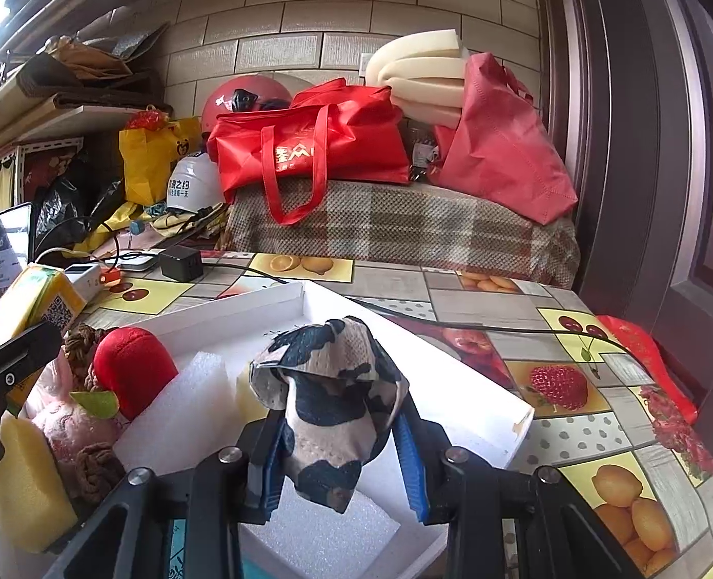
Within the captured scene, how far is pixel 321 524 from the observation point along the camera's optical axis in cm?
12.6

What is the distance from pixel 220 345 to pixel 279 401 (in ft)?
0.606

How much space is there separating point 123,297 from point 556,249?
2.365 feet

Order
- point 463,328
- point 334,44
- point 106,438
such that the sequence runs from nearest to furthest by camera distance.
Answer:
point 106,438
point 463,328
point 334,44

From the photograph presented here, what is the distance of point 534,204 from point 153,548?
24.03 inches

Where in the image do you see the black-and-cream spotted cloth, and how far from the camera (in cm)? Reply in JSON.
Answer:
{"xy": [331, 407], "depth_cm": 8.6}

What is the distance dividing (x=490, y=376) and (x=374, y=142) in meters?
0.450

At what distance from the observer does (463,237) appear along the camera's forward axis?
563mm

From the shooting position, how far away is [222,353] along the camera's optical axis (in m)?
0.252

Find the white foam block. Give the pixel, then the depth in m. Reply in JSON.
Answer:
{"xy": [326, 535], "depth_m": 0.120}

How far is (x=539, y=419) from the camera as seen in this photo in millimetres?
208

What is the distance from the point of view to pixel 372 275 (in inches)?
17.55

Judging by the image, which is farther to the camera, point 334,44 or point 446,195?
point 334,44

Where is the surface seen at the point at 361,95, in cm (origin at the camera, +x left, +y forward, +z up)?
(-1.4, 53.2, 37.9)

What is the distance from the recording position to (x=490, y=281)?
1.505 feet

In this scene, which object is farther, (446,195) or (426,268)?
(446,195)

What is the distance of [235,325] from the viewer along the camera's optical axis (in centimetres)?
26.6

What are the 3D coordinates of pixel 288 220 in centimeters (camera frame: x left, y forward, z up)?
(12.7, 57.7, 13.2)

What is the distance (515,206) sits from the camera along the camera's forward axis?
1.666ft
